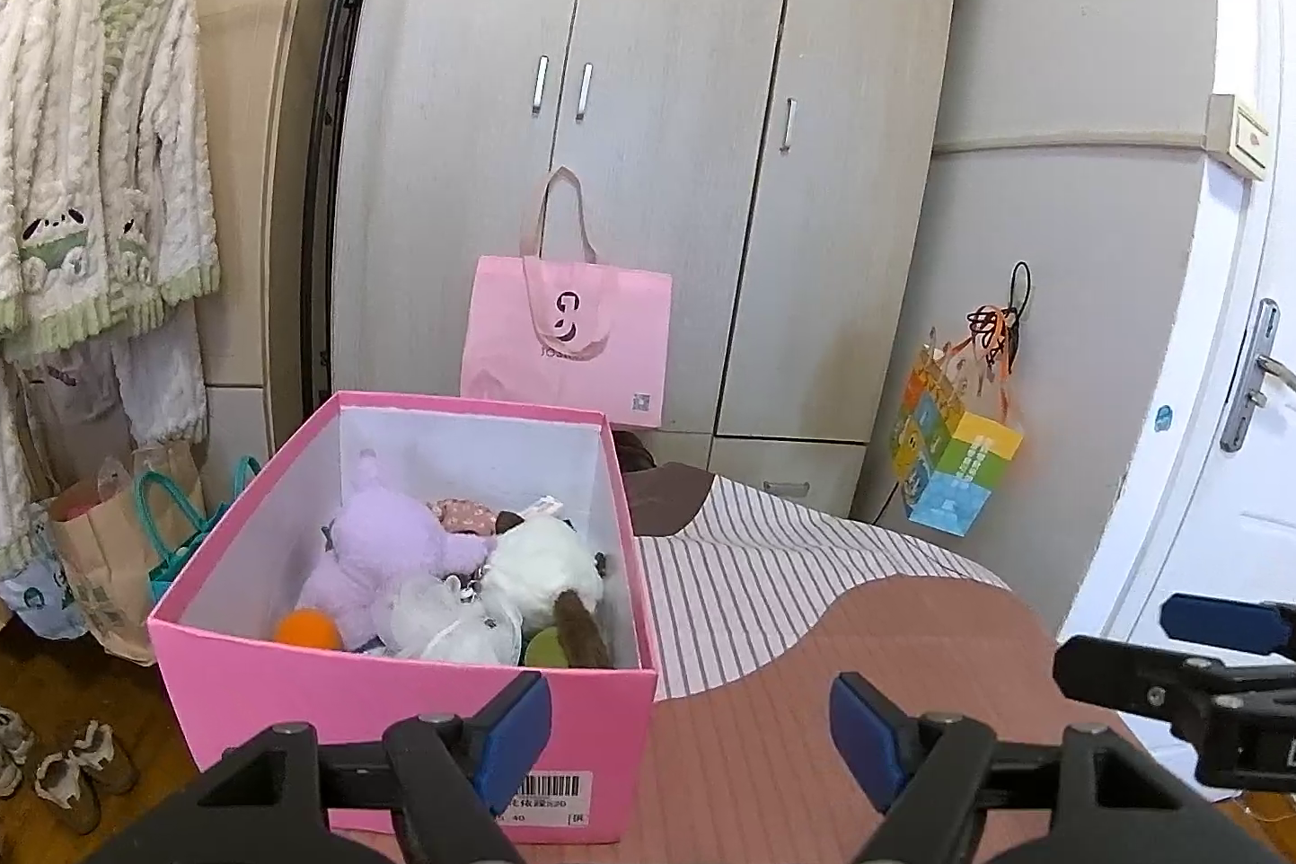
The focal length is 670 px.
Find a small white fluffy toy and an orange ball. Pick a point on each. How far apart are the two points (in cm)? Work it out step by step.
Small white fluffy toy: pixel (539, 559), depth: about 36.8 cm
Orange ball: pixel (304, 628), depth: about 31.6 cm
Difference in the image plane: about 12.8 cm
Depth difference = 36.8 - 31.6 = 5.2 cm
Straight-line distance = sqrt(difference in the image plane^2 + depth difference^2) = sqrt(12.8^2 + 5.2^2) = 13.8 cm
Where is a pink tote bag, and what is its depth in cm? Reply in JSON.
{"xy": [553, 332], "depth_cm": 98.4}
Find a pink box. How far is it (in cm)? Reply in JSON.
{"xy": [229, 681], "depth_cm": 20.8}
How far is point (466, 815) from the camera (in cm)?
7.2
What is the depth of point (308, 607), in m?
0.35
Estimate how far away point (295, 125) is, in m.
0.92
